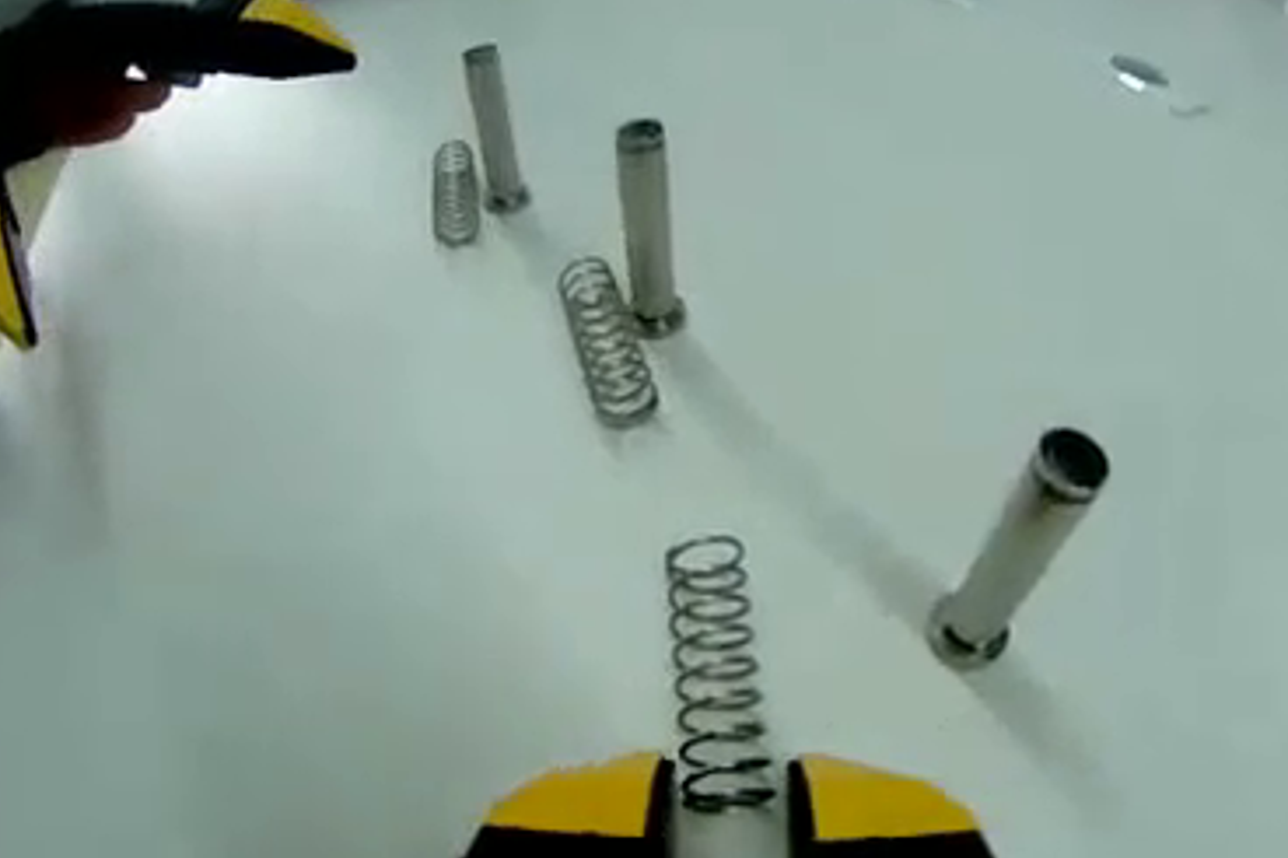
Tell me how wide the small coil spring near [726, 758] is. 0.016m
